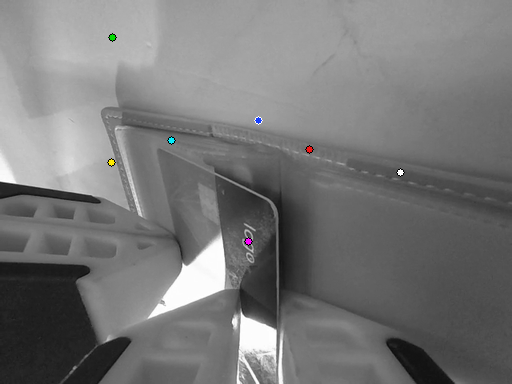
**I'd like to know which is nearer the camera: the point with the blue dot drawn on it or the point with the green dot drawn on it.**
point with the blue dot drawn on it

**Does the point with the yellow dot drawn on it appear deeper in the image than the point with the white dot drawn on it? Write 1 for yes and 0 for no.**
1

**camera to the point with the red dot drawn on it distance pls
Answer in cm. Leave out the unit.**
7.3

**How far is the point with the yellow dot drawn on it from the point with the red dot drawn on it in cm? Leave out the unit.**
10.9

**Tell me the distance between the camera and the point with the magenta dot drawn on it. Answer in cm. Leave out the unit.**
8.5

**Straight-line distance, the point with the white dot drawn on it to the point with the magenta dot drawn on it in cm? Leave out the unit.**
4.2

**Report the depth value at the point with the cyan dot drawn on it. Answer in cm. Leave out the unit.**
9.7

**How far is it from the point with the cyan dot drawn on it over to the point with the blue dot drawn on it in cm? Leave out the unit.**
3.1

